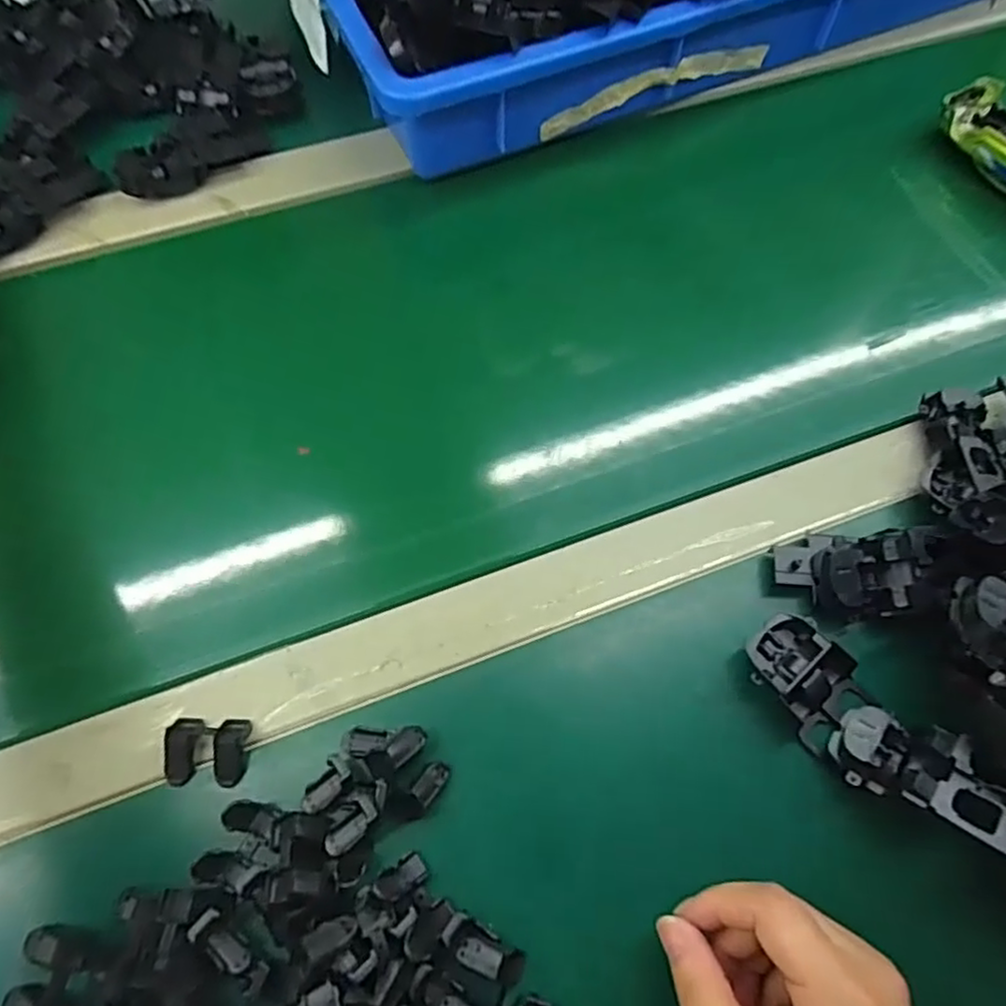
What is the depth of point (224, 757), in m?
0.315
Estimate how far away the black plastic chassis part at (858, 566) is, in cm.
34.7
